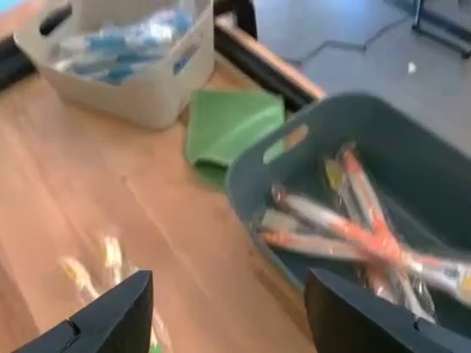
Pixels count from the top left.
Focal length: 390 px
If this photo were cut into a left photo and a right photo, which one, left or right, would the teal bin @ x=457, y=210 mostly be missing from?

Left

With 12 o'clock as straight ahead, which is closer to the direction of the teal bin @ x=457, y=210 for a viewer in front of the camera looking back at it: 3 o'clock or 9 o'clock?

9 o'clock

